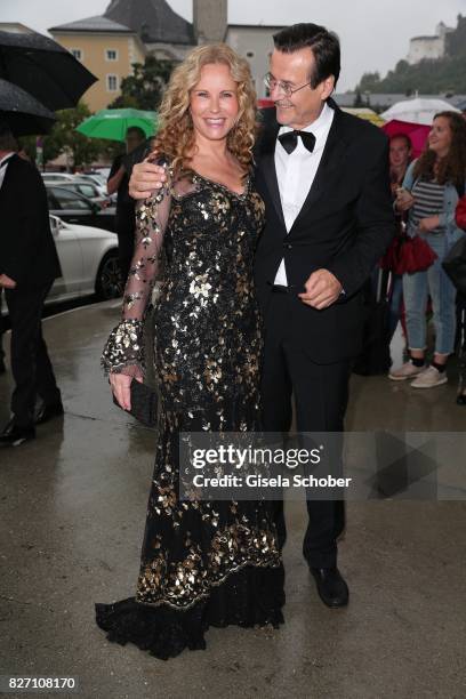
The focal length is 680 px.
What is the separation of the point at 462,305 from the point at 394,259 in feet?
3.31

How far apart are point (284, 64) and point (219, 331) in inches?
39.1

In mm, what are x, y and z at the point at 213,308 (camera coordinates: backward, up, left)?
(-2393, 143, 70)

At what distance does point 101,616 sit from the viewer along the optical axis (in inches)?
105

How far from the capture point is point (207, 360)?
2438 mm

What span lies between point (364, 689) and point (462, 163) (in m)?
4.08

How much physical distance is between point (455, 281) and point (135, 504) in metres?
2.50

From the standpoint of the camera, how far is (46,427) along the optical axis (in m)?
4.73

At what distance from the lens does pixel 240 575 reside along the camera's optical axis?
2.61 m

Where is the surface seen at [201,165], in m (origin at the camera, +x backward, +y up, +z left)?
(-2.37, 0.64, 0.11)

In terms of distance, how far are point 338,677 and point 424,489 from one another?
163cm

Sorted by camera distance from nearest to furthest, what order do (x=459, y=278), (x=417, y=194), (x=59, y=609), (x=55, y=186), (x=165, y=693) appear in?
(x=165, y=693) < (x=59, y=609) < (x=459, y=278) < (x=417, y=194) < (x=55, y=186)

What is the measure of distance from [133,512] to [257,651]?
1226 mm

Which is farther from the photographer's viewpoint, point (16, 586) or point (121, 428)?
point (121, 428)

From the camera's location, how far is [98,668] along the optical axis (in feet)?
8.06

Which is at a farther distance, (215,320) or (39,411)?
(39,411)

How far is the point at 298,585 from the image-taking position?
9.78 feet

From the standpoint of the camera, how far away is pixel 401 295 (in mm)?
6363

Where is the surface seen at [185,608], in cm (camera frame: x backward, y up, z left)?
(-251, -95, 17)

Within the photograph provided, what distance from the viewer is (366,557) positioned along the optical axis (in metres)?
3.20

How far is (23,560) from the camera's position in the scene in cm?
313

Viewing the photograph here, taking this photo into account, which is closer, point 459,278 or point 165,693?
point 165,693

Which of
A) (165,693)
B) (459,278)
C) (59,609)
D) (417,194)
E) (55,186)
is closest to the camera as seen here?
(165,693)
